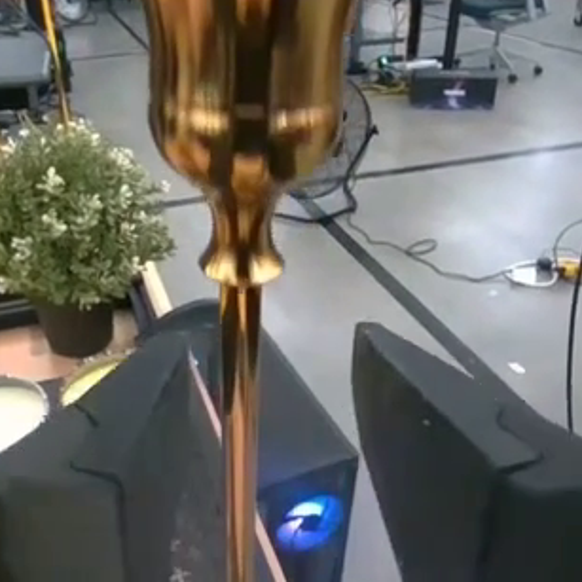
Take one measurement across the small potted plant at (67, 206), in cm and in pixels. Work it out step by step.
True size ≈ 15.1 cm
Opposite edges: (8, 293), (111, 145)
Size in pixels = √((111 − 8)² + (293 − 145)²) = 180 px
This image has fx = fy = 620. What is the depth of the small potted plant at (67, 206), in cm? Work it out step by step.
Distance = focal length × true size ÷ size in pixels = 620 × 15.1 ÷ 180 = 52.0 cm
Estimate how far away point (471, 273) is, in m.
2.279
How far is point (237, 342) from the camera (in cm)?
8.9
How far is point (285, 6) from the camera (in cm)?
6.5
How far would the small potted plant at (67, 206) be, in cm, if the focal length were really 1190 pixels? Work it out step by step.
Distance = focal length × true size ÷ size in pixels = 1190 × 15.1 ÷ 180 = 99.8 cm
